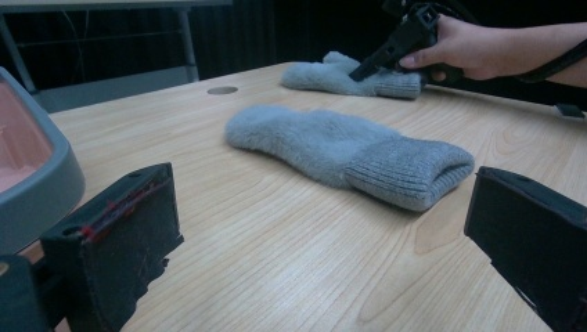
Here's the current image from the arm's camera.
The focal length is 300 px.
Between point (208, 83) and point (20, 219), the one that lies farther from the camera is point (208, 83).
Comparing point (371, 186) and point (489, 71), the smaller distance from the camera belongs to point (371, 186).
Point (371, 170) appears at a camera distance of 0.213 m.
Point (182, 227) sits 0.199 m from the camera.
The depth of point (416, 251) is 0.178 m.
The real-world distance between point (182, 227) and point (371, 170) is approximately 0.135 m.
